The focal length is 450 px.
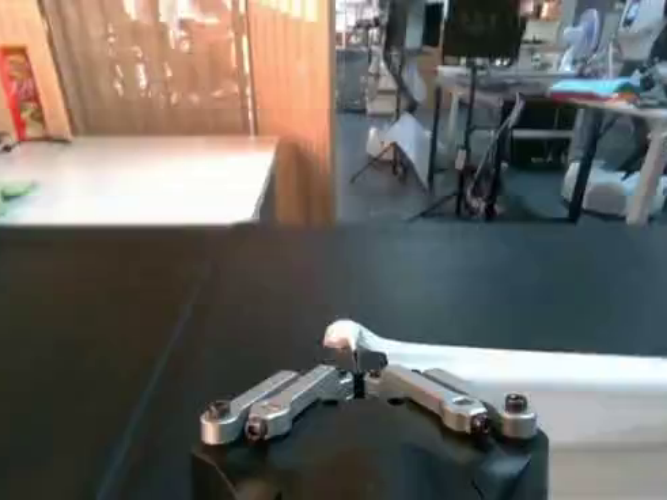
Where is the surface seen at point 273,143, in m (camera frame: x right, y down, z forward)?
(-0.140, -0.251, 1.055)

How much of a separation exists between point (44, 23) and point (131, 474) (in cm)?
124.5

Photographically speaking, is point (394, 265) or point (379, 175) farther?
point (379, 175)

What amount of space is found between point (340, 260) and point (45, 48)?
1.098m

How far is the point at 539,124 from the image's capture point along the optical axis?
3.846 metres

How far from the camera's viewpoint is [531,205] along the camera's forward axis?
3030 mm

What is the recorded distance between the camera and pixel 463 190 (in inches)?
99.63

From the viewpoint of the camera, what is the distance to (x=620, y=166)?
2795mm

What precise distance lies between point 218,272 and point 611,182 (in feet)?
9.196

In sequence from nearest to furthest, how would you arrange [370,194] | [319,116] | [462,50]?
[319,116] → [462,50] → [370,194]

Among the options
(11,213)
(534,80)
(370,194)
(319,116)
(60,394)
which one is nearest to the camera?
(60,394)

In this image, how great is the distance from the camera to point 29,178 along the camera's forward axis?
0.800m

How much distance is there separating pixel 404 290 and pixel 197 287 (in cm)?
21.3

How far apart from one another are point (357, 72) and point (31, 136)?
5.590 meters

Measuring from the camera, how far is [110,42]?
3.813ft

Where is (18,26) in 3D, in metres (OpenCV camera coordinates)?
(-0.796, -0.564, 1.124)

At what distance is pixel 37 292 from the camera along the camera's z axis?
45.4cm

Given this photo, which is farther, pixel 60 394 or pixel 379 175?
pixel 379 175

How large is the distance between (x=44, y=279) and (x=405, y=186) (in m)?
3.052

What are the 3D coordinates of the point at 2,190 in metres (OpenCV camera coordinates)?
(-0.515, -0.092, 0.692)

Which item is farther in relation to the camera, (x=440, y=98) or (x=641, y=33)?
(x=440, y=98)

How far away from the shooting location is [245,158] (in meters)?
0.925

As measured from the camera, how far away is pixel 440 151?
3.598m
